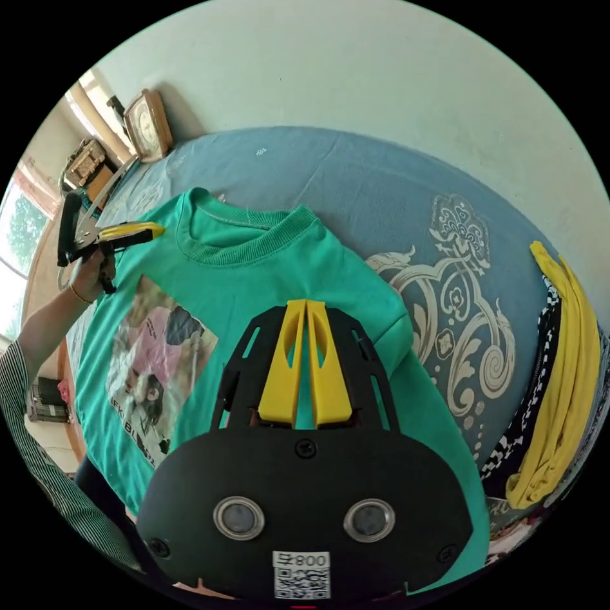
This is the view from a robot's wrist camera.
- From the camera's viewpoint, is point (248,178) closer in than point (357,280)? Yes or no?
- No.
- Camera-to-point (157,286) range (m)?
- 0.303 m.
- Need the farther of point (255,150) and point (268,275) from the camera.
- Point (255,150).
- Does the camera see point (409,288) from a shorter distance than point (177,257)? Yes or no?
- Yes.
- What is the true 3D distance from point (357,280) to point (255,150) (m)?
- 0.475 m.
